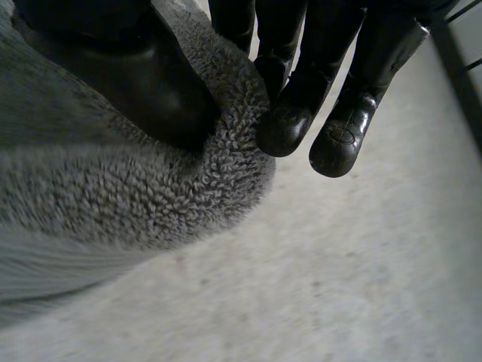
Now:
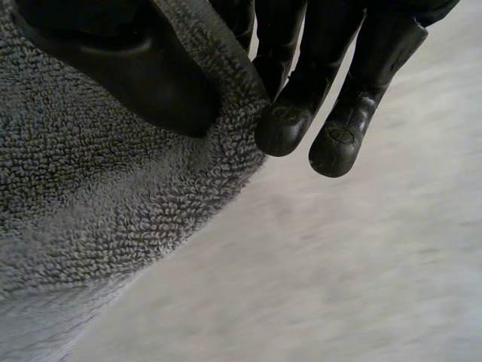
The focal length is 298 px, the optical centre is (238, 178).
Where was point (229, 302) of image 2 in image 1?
out of view
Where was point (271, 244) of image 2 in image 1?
[165, 292]
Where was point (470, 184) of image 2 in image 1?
[347, 219]
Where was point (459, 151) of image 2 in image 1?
[337, 190]
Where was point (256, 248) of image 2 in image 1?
[149, 298]
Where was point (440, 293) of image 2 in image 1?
[328, 322]
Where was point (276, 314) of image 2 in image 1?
out of view
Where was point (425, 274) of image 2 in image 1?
[314, 306]
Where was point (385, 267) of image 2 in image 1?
[279, 303]
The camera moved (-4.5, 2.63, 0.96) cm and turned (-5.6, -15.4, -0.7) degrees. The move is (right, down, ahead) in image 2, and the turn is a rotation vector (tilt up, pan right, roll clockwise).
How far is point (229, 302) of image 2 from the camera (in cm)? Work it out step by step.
In image 1: out of view, so can't triangulate
Depth ≈ 51.3 cm
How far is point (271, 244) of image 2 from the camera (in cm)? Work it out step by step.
In image 1: (165, 292)
Lens distortion: small
Corrected for the turn = (165, 292) rotated by (5.6, 15.4, 0.7) degrees = (246, 257)
Disparity in x = 246 - 271 = -25 px
Pixels from centre = 246 - 238 = 8 px
Depth = (focal length · move right - pixels from centre · move ahead) / disparity = (298 · (-4.5) - 8 · 0.96) / (-25) = (-1341 - 7.68) / (-25) = -1348.68 / (-25) = 53.9 cm
